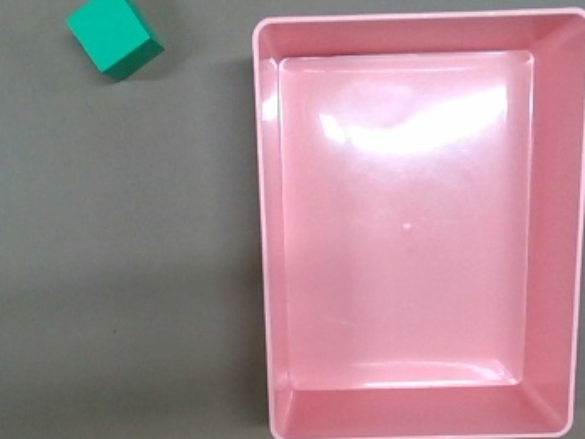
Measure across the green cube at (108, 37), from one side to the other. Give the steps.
Physical span ≈ 5.0 cm
Edges: (88, 52), (140, 15)
Span in pixels = √((140 − 88)² + (52 − 15)²) = 64 px
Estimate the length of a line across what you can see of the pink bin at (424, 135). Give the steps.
Physical span ≈ 32.3 cm
Edges: (422, 14), (433, 438)
Span in pixels = √((433 − 422)² + (438 − 14)²) = 424 px
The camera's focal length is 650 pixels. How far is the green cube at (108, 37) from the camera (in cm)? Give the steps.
Depth = focal length × physical span / span in pixels = 650 × 5.0 / 64 = 50.8 cm
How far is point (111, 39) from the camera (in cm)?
50.6
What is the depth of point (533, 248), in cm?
57.0
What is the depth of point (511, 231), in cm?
58.0
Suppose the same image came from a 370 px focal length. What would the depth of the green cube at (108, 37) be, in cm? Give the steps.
Depth = focal length × physical span / span in pixels = 370 × 5.0 / 64 = 28.9 cm
